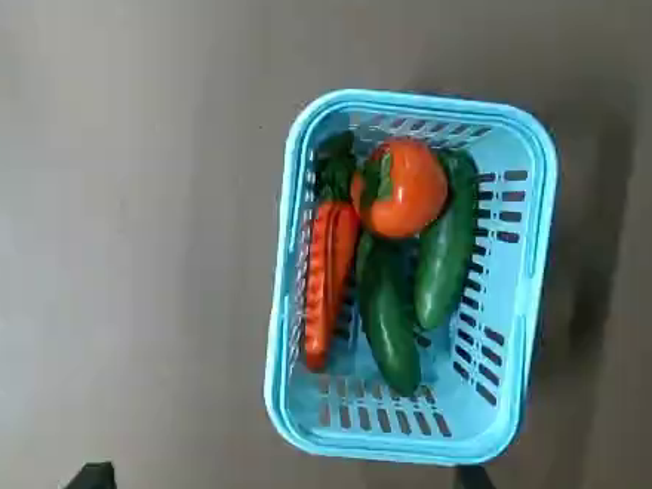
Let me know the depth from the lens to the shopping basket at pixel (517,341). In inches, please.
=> 17.4 inches.
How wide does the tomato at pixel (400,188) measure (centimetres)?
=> 8.5 centimetres.
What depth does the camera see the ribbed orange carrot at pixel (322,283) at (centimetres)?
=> 53.8 centimetres.
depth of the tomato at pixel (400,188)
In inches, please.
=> 19.0 inches.
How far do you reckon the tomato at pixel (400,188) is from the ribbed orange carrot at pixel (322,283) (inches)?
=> 4.6 inches.
